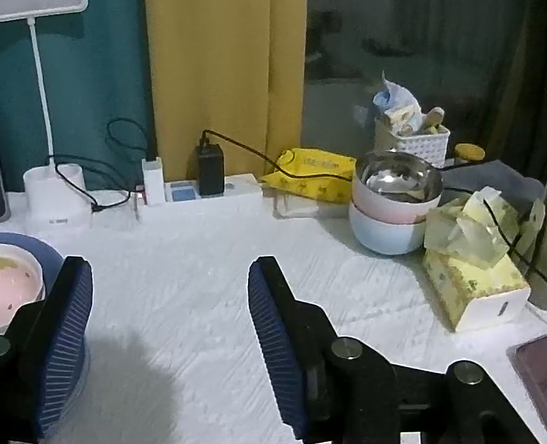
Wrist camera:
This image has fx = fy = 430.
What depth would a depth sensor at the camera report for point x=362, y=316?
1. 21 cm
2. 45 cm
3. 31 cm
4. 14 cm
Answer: 2
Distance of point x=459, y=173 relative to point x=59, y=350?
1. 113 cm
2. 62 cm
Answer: 2
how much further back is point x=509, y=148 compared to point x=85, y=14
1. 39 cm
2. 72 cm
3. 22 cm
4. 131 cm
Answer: 2
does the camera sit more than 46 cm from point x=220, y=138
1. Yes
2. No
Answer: 1
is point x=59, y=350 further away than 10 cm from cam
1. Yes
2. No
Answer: 2
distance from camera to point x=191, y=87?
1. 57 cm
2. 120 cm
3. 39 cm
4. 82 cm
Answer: 1
